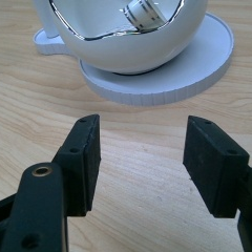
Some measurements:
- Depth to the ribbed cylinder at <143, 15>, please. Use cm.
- 15.4 cm
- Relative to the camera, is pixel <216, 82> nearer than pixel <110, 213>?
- no
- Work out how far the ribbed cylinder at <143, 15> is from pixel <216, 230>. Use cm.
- 14.6 cm
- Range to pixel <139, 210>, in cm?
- 15.4 cm
